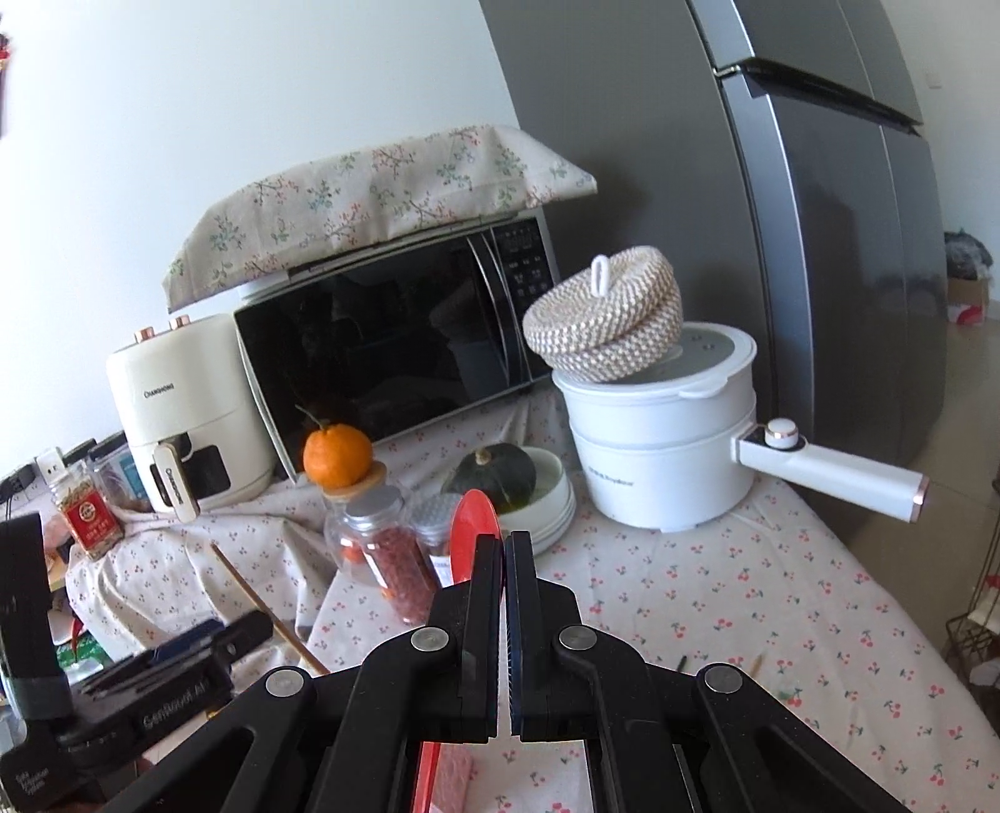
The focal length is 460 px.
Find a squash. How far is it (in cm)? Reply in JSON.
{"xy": [501, 469], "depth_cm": 52.6}
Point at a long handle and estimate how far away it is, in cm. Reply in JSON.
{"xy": [887, 489], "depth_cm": 29.3}
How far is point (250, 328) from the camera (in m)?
0.529
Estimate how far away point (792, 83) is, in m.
0.405
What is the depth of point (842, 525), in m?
0.669
